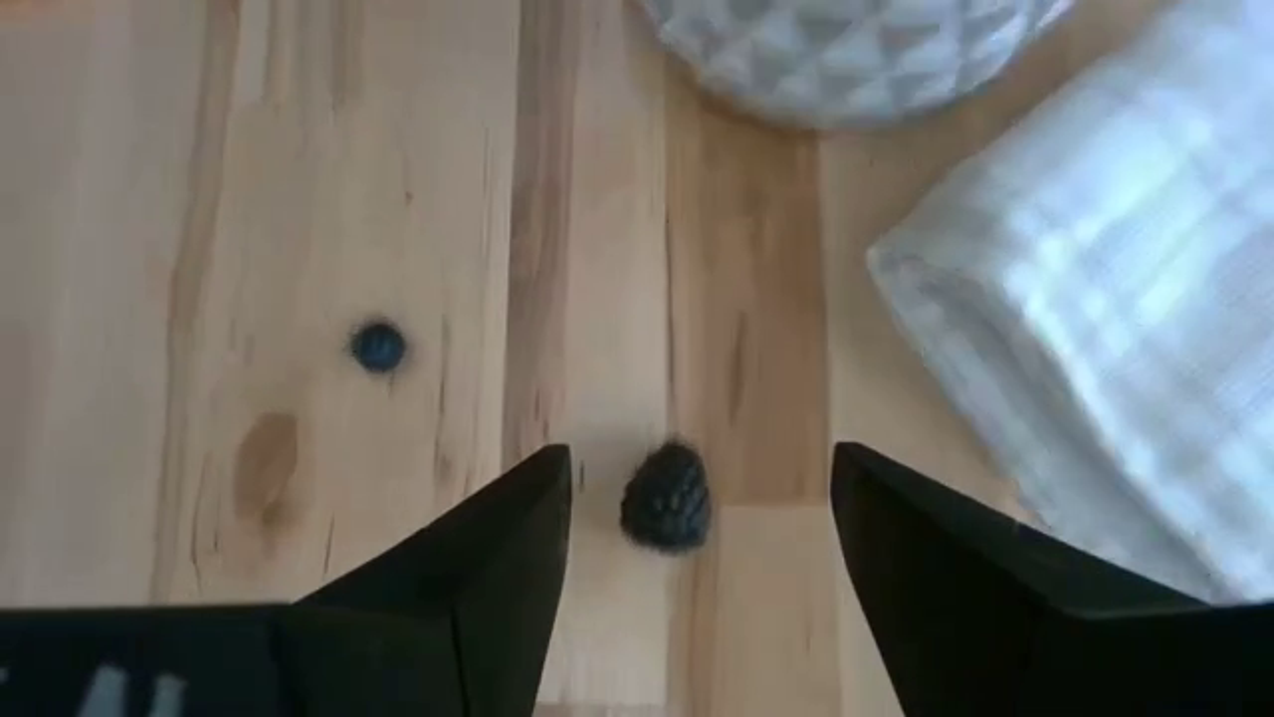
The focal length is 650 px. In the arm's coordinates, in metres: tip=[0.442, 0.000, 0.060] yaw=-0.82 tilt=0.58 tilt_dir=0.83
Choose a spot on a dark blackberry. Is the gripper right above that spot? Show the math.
Dark blackberry: at (667, 496)
Spot straight below the gripper: (704, 479)
Error right in the picture ≈ -0.008 m
Error up in the picture ≈ -0.005 m
Picture right, in the arm's axes = (cos(yaw), sin(yaw)) = (cos(-0.82), sin(-0.82)) = (0.682, -0.731)
Picture up, in the arm's axes = (-sin(yaw), cos(yaw)) = (0.731, 0.682)
Move = error right · picture right + error up · picture up = -0.008 · (0.682, -0.731) + (-0.005) · (0.731, 0.682) = (-0.009, 0.002) m
Goal = tip + move = (0.442, 0.000) + (-0.009, 0.002) = (0.433, 0.002) m
Length of the move = √((-0.009)² + 0.002²) = 0.009 m
Lined up (within 0.02 m)? 0.009 < 0.02, so yes
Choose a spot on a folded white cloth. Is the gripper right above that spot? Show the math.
Folded white cloth: at (1115, 317)
Spot straight below the gripper: (704, 479)
Error right in the picture ≈ 0.095 m
Error up in the picture ≈ 0.036 m
Picture right, in the arm's axes = (cos(yaw), sin(yaw)) = (cos(-0.82), sin(-0.82)) = (0.682, -0.731)
Picture up, in the arm's axes = (-sin(yaw), cos(yaw)) = (0.731, 0.682)
Move = error right · picture right + error up · picture up = 0.095 · (0.682, -0.731) + 0.036 · (0.731, 0.682) = (0.091, -0.045) m
Goal = tip + move = (0.442, 0.000) + (0.091, -0.045) = (0.533, -0.045) m
Length of the move = √(0.091² + (-0.045)²) = 0.102 m
Lined up (within 0.02 m)? 0.102 ≥ 0.02, so no
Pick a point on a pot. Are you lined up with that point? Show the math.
Pot: at (847, 48)
Spot straight below the gripper: (704, 479)
Error right in the picture ≈ 0.032 m
Error up in the picture ≈ 0.092 m
Picture right, in the arm's axes = (cos(yaw), sin(yaw)) = (cos(-0.82), sin(-0.82)) = (0.682, -0.731)
Picture up, in the arm's axes = (-sin(yaw), cos(yaw)) = (0.731, 0.682)
Move = error right · picture right + error up · picture up = 0.032 · (0.682, -0.731) + 0.092 · (0.731, 0.682) = (0.089, 0.039) m
Goal = tip + move = (0.442, 0.000) + (0.089, 0.039) = (0.531, 0.039) m
Length of the move = √(0.089² + 0.039²) = 0.097 m
Lined up (within 0.02 m)? 0.097 ≥ 0.02, so no
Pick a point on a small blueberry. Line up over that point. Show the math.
Small blueberry: at (375, 347)
Spot straight below the gripper: (704, 479)
Error right in the picture ≈ -0.087 m
Error up in the picture ≈ 0.034 m
Picture right, in the arm's axes = (cos(yaw), sin(yaw)) = (cos(-0.82), sin(-0.82)) = (0.682, -0.731)
Picture up, in the arm's axes = (-sin(yaw), cos(yaw)) = (0.731, 0.682)
Move = error right · picture right + error up · picture up = -0.087 · (0.682, -0.731) + 0.034 · (0.731, 0.682) = (-0.034, 0.087) m
Goal = tip + move = (0.442, 0.000) + (-0.034, 0.087) = (0.408, 0.087) m
Length of the move = √((-0.034)² + 0.087²) = 0.093 m
Already lined up (within 0.02 m)? 0.093 ≥ 0.02, so no
